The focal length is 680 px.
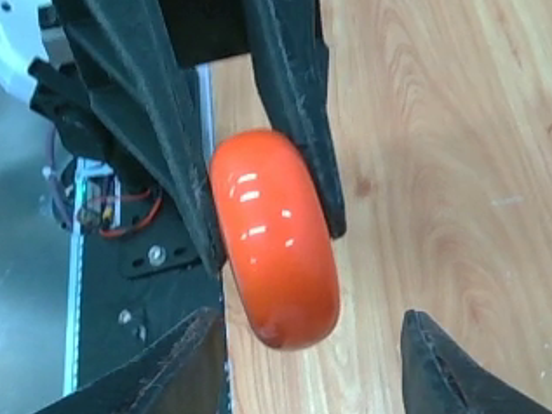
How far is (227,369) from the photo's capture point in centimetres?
47.1

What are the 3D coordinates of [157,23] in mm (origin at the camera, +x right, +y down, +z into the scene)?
(-25, -39, 150)

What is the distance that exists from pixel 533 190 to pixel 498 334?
0.11 metres

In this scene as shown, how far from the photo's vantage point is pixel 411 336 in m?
0.13

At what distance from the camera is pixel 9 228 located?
0.61 metres

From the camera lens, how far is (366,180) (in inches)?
19.84

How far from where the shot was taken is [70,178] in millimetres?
608

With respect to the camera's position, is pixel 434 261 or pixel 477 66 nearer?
pixel 434 261

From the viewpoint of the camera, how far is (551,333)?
40.2 centimetres

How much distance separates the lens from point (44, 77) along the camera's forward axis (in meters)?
0.44

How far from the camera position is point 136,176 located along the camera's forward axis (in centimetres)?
53.9

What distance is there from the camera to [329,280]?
134 mm

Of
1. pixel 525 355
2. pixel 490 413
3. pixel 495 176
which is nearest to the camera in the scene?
pixel 490 413

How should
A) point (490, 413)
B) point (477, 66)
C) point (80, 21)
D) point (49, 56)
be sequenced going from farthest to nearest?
point (477, 66) → point (49, 56) → point (80, 21) → point (490, 413)

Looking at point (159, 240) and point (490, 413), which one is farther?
point (159, 240)

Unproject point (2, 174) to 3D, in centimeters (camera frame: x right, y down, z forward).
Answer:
(-24.7, -2.8, 64.1)

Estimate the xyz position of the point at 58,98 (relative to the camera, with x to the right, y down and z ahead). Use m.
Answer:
(-0.136, -0.068, 0.445)

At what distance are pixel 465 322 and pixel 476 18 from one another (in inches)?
10.17

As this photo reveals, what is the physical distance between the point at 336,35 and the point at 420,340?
0.49 metres

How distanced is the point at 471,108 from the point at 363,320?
182mm

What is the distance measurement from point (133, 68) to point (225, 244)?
42 millimetres

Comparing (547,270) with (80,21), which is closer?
(80,21)

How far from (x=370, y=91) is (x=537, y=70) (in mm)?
129
